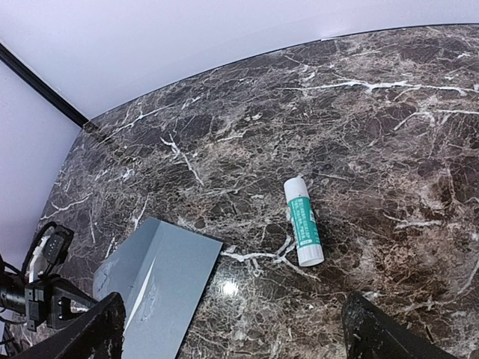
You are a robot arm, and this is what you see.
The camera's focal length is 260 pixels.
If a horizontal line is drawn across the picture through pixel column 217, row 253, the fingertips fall below it.
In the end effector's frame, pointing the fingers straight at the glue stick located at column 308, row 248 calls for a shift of 6.8 cm right and 6.2 cm down.
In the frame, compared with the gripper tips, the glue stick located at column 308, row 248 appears higher.
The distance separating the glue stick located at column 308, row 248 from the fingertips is 14.2 cm.
